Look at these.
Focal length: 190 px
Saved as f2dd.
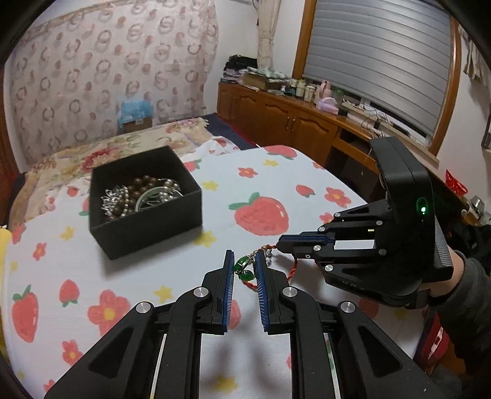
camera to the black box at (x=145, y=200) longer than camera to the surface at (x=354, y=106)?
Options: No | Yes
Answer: No
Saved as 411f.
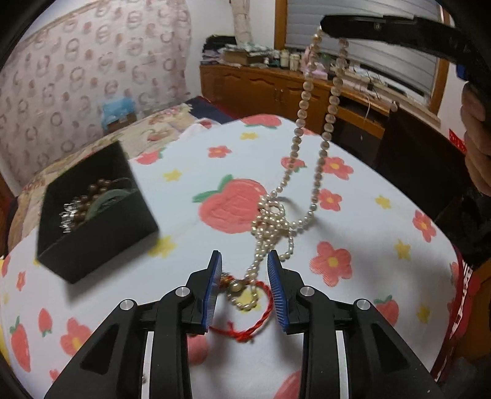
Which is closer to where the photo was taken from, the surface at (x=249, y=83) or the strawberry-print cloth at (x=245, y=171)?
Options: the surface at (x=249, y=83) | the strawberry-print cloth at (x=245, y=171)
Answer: the strawberry-print cloth at (x=245, y=171)
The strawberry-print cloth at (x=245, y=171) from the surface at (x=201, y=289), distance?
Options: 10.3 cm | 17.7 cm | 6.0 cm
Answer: 17.7 cm
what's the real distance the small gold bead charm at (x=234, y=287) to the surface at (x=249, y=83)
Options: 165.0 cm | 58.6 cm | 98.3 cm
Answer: 165.0 cm
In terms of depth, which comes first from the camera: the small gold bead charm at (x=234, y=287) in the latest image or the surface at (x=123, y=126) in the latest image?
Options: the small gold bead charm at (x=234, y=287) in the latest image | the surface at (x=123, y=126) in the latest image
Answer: the small gold bead charm at (x=234, y=287) in the latest image
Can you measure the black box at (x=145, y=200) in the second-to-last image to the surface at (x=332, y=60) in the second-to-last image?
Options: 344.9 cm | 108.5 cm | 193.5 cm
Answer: 193.5 cm
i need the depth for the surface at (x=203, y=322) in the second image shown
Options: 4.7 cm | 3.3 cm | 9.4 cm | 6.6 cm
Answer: 6.6 cm
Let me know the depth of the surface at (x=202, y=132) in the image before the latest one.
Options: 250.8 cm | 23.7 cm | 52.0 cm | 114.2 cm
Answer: 114.2 cm
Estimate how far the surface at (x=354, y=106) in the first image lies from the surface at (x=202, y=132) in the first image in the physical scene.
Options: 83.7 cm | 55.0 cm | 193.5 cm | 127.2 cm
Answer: 127.2 cm
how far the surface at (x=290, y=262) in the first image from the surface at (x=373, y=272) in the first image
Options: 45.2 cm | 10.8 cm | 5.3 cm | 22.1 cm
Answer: 10.8 cm
